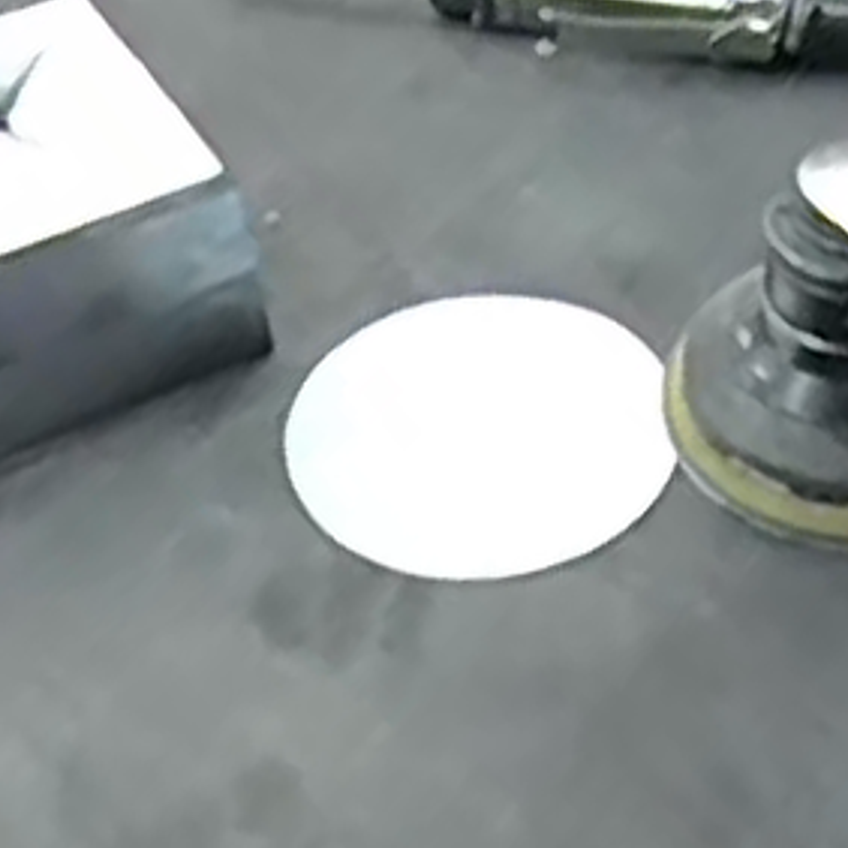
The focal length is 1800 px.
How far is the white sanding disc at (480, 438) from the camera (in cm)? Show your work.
Edges: (284, 440), (671, 440)
Physical size ≈ 11.8 cm
Size in the image = 671 - 284 = 387 px
Distance = focal length · physical size / size in the image = 1800 · 11.8 / 387 = 54.9 cm
